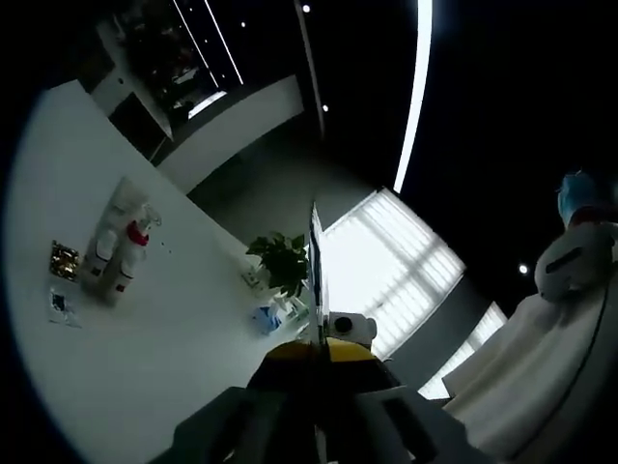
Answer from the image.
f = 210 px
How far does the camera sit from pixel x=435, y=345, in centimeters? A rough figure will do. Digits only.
198

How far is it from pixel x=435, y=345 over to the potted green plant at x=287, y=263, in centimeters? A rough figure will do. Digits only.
216

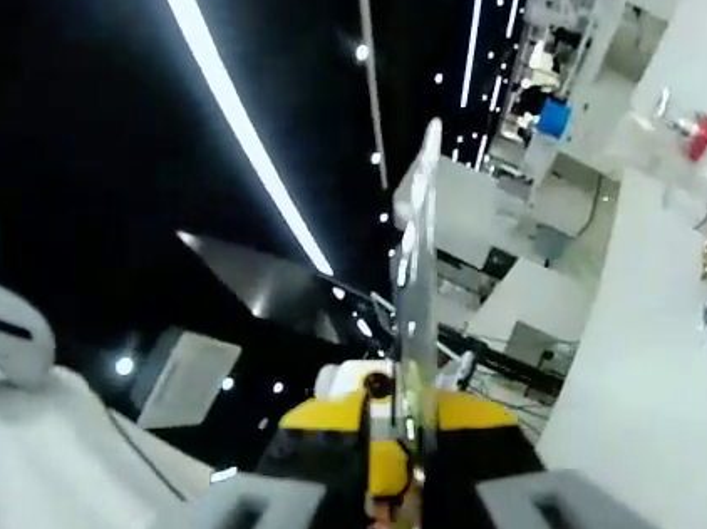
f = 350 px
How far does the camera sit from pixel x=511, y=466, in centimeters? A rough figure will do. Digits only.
7

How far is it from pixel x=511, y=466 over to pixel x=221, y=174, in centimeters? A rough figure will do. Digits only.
278

